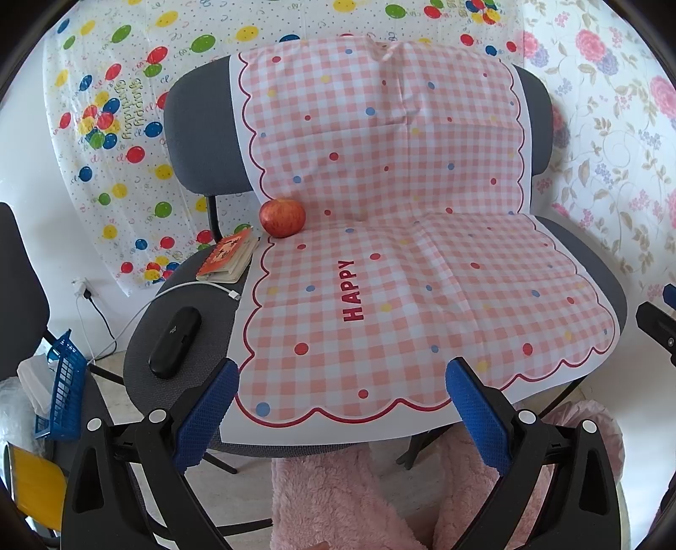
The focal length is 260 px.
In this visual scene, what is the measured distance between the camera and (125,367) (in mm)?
251

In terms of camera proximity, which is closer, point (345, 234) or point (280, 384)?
point (280, 384)

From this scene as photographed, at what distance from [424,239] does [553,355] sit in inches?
10.29

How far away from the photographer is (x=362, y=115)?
34.7 cm

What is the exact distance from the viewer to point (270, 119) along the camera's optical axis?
1.157 ft

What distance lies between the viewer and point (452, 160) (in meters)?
0.413

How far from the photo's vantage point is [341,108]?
34.3 centimetres

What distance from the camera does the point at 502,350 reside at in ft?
0.797

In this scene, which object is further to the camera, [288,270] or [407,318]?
[288,270]

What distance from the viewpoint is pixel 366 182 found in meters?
0.429

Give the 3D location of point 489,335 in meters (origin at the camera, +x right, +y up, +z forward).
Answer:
(0.167, -0.052, 0.255)

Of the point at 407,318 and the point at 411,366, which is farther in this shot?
the point at 407,318

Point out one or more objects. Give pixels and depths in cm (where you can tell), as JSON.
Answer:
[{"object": "small orange-covered book", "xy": [230, 258], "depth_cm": 36.1}, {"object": "black case", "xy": [175, 342], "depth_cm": 25.6}, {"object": "pink checked plastic sheet", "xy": [380, 237], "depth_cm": 40.5}, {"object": "white cable", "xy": [233, 294]}, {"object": "blue basket", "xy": [63, 389]}, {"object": "red apple", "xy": [282, 218], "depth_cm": 41.6}]

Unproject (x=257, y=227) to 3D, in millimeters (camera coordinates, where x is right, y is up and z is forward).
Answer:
(-215, 158, 640)

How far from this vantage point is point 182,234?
587mm

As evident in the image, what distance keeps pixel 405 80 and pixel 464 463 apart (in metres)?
0.603

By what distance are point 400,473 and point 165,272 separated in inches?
33.48

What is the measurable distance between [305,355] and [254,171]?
1.076 feet
